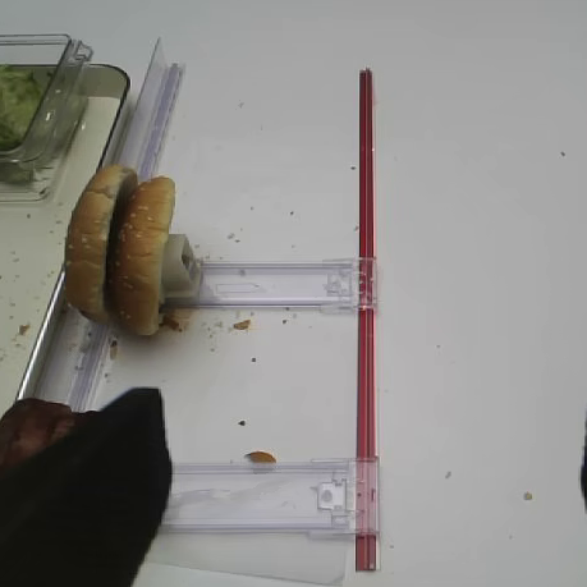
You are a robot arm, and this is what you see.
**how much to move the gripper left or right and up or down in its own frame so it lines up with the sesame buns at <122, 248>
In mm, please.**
left: 132 millimeters; down: 39 millimeters

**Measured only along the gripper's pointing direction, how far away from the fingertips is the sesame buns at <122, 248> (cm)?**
21.2 centimeters

